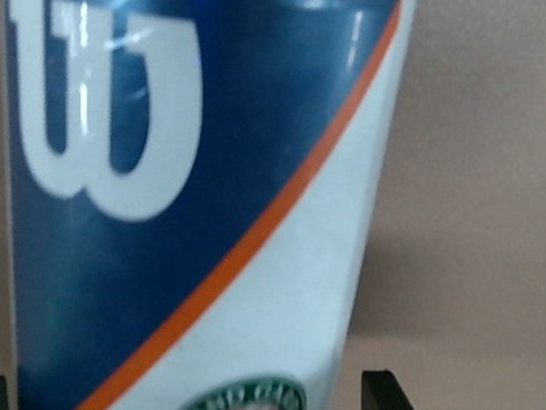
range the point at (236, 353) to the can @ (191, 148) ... 1.5 in
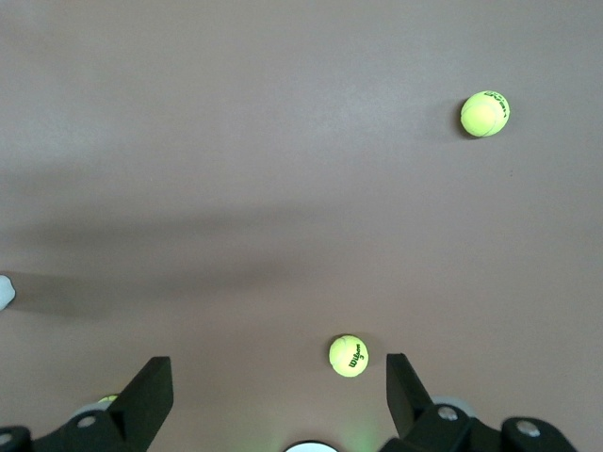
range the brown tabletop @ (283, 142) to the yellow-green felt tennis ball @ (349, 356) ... 14.6 in
